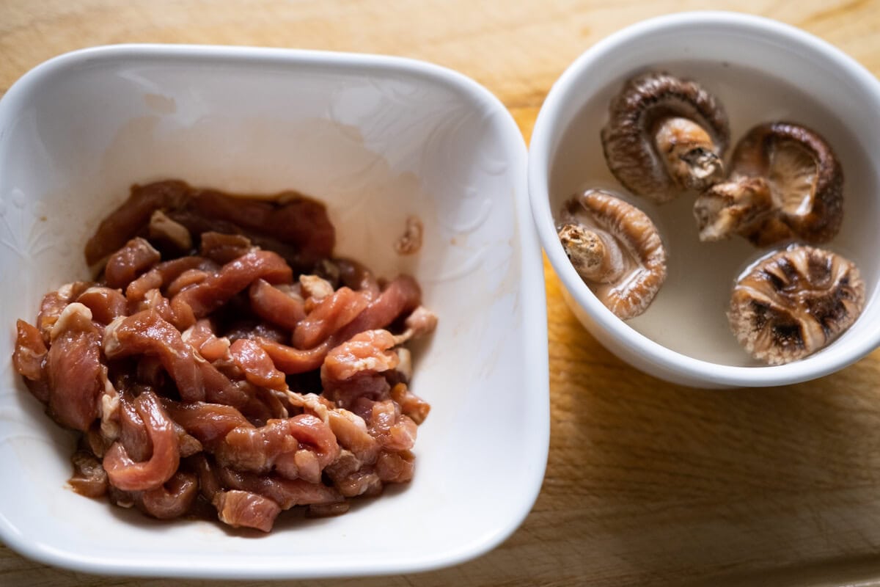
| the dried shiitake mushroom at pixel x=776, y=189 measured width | 3.5 cm |
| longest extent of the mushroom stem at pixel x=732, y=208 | 2.3 cm |
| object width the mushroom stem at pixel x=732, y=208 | 1.7 cm |
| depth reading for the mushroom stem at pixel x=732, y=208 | 30.7 cm |
